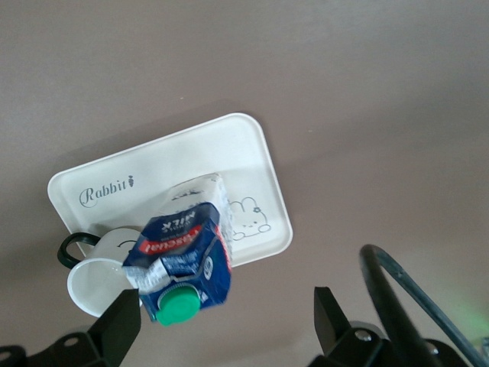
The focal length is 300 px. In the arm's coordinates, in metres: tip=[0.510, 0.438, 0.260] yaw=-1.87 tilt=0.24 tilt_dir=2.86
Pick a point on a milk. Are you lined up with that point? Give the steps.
Milk: at (183, 259)
Where the gripper would land: (235, 163)
Error right in the image ≈ -0.037 m
Error up in the image ≈ -0.021 m
Image right, in the arm's axes = (cos(yaw), sin(yaw)) = (cos(-1.87), sin(-1.87)) = (-0.295, -0.956)
Image up, in the arm's axes = (-sin(yaw), cos(yaw)) = (0.956, -0.295)
Move = error right × image right + error up × image up = -0.037 × (-0.295, -0.956) + (-0.021) × (0.956, -0.295) = (-0.009, 0.042) m
Goal = tip + move = (0.510, 0.438) + (-0.009, 0.042) = (0.501, 0.480) m
Length of the move = √((-0.009)² + 0.042²) = 0.043 m
Lined up (within 0.02 m)? 0.043 ≥ 0.02, so no
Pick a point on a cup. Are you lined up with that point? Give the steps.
Cup: at (99, 279)
Where the gripper would land: (235, 163)
Error right in the image ≈ -0.192 m
Error up in the image ≈ -0.151 m
Image right, in the arm's axes = (cos(yaw), sin(yaw)) = (cos(-1.87), sin(-1.87)) = (-0.295, -0.956)
Image up, in the arm's axes = (-sin(yaw), cos(yaw)) = (0.956, -0.295)
Move = error right × image right + error up × image up = -0.192 × (-0.295, -0.956) + (-0.151) × (0.956, -0.295) = (-0.088, 0.228) m
Goal = tip + move = (0.510, 0.438) + (-0.088, 0.228) = (0.422, 0.666) m
Length of the move = √((-0.088)² + 0.228²) = 0.244 m
Lined up (within 0.02 m)? 0.244 ≥ 0.02, so no
